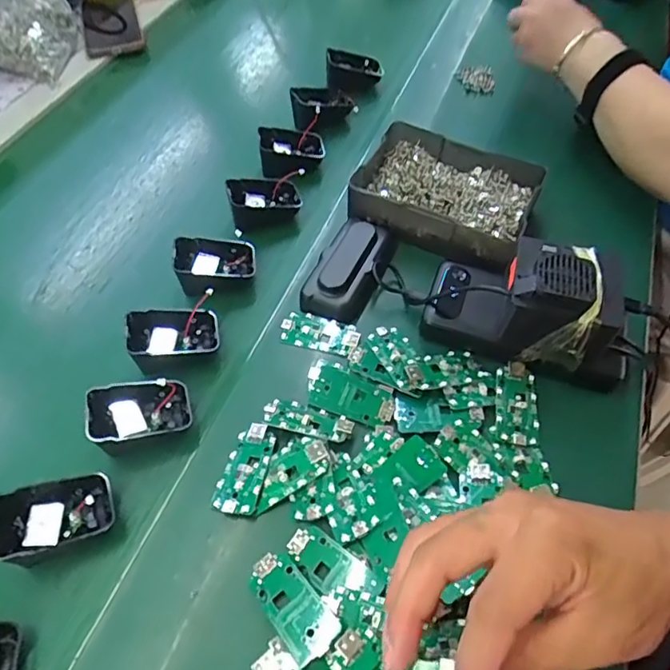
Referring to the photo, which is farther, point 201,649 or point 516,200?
point 516,200

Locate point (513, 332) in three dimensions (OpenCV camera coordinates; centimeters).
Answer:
(13.2, -0.2, 39.9)

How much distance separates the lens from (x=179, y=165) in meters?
0.61

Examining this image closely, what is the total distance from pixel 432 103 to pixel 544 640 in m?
0.64

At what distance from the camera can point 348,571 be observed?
33.1 centimetres

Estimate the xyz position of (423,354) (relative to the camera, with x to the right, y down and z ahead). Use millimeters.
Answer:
(70, 15, 428)

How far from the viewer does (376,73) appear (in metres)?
0.67

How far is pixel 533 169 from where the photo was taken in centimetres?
51.1

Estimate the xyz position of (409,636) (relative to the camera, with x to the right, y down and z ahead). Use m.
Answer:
(0.031, 0.127, 0.227)

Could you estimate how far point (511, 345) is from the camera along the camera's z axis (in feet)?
1.34

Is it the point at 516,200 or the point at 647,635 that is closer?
the point at 647,635

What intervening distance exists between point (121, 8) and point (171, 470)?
833 mm

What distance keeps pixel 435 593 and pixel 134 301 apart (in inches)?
15.18

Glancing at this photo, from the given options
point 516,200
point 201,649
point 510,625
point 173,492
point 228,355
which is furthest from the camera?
point 516,200

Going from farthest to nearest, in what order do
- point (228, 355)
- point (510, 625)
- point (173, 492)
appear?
1. point (228, 355)
2. point (173, 492)
3. point (510, 625)

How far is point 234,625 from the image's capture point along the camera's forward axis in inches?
12.57

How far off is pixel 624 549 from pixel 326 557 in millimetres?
177

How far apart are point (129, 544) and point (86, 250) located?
0.963 feet

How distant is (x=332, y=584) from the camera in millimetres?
330

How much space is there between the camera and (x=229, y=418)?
1.338 feet

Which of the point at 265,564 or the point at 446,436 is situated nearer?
the point at 265,564

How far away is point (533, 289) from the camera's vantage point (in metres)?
0.37

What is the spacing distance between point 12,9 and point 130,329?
22.34 inches
